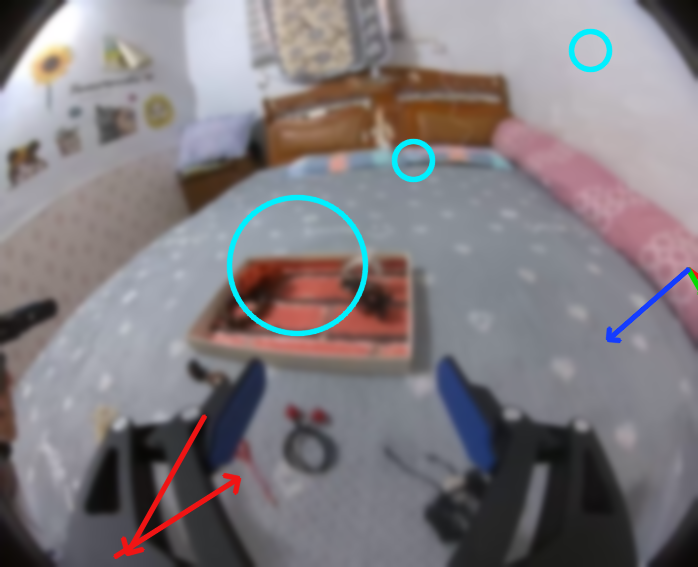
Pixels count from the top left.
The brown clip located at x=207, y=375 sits 0.329 metres from the camera.
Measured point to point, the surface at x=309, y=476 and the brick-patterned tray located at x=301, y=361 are 0.143 metres apart.
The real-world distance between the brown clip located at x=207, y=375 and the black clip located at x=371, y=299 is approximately 0.262 metres.
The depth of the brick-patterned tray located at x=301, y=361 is 0.319 metres.
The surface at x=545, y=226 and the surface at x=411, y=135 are 1.283 metres apart.
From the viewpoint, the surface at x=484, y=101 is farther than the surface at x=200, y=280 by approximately 0.814 metres.
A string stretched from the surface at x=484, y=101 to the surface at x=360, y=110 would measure 0.894 metres.
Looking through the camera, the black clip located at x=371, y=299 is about 0.384 metres away.
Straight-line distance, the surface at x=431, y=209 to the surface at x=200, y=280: 0.655 metres.
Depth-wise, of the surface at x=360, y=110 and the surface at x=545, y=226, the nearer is the surface at x=545, y=226.
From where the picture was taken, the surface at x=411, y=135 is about 1.548 metres away.
